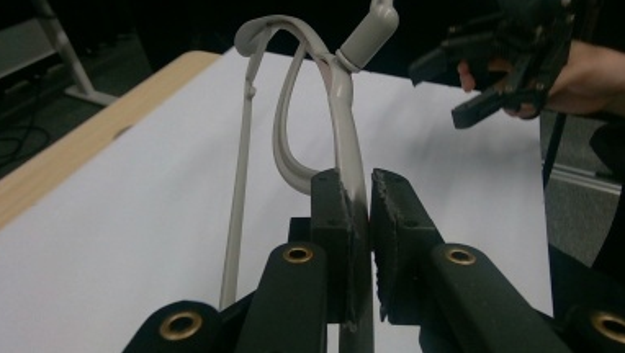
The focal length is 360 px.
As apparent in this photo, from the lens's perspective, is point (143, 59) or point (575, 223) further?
point (143, 59)

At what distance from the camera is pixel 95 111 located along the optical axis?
1710 millimetres

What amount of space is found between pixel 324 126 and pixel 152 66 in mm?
1405

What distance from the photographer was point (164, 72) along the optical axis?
615 millimetres

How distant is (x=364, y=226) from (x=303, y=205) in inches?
11.01

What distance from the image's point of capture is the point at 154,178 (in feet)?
1.321

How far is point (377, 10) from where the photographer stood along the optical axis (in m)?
0.133

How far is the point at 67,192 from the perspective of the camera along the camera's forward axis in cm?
38.9

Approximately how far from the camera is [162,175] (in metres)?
0.405

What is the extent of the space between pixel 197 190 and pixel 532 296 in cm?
34.0

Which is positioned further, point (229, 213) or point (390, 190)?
point (229, 213)

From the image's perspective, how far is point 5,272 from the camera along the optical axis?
32.1cm

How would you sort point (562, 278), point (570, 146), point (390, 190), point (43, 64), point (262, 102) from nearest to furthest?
point (390, 190) < point (562, 278) < point (262, 102) < point (570, 146) < point (43, 64)

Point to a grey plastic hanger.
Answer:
(344,134)

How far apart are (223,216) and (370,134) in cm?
21.1

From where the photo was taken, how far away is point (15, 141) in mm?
1569

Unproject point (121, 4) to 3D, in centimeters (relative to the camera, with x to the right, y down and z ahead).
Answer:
(-115.8, -105.1, 217.3)

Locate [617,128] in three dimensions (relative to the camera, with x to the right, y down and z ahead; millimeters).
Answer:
(356, -56, 398)
